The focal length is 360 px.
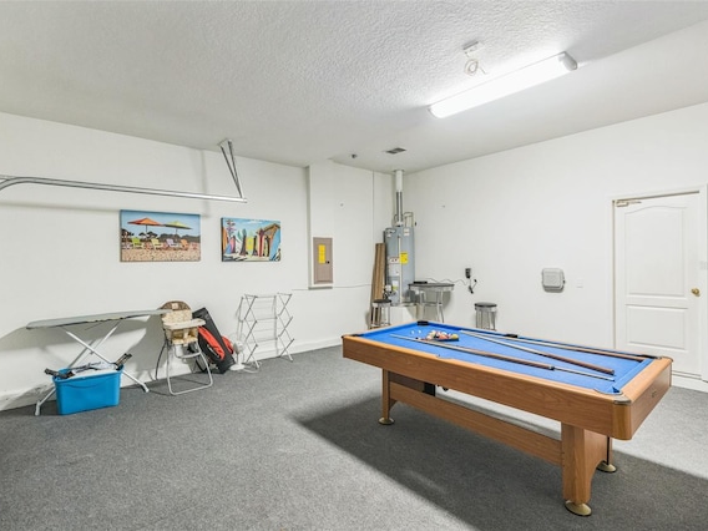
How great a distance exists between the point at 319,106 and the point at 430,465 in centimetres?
324

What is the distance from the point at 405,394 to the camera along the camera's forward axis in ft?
9.93

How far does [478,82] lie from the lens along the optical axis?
313 centimetres

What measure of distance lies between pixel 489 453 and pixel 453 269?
3.80 metres

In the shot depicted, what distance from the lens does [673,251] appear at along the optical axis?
4.15 metres

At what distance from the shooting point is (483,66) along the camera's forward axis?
286 cm

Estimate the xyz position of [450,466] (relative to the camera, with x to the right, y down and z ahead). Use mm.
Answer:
(658, 1377, 2479)

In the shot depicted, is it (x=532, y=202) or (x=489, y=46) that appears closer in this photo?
(x=489, y=46)

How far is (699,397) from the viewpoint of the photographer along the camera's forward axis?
12.5ft

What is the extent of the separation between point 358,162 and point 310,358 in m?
3.31

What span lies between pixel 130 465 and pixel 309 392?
1.80 metres

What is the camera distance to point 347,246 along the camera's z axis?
6.37 m

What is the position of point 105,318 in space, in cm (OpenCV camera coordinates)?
(-256, 54, 364)

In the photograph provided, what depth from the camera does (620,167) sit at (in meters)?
4.46

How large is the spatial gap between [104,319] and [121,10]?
280 centimetres

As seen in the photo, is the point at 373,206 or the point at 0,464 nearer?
the point at 0,464

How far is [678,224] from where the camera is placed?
4109 mm

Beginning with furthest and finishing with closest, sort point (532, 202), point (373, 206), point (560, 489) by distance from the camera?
point (373, 206) → point (532, 202) → point (560, 489)

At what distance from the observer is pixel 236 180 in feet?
15.6

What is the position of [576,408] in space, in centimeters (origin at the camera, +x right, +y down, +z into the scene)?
(107, 69, 176)

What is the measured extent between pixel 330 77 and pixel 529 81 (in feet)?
5.36

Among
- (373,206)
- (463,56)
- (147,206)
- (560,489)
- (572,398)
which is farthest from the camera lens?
(373,206)

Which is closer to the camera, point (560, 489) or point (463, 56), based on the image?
point (560, 489)
